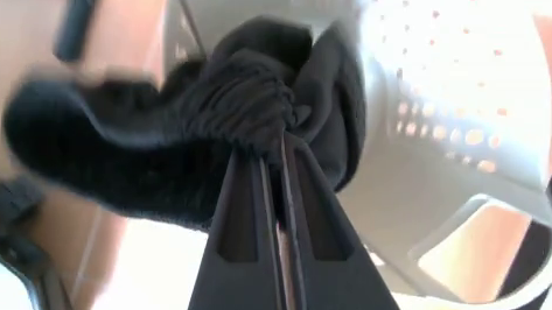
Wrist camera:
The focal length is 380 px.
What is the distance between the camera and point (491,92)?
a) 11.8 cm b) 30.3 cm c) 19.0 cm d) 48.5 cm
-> d)
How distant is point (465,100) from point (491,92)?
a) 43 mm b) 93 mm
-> a)
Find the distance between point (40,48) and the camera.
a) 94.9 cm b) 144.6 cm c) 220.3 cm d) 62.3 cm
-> d)
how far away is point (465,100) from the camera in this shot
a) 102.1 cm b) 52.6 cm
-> b)
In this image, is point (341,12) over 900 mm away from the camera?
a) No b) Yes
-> a)
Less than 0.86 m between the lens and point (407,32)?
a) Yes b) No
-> a)
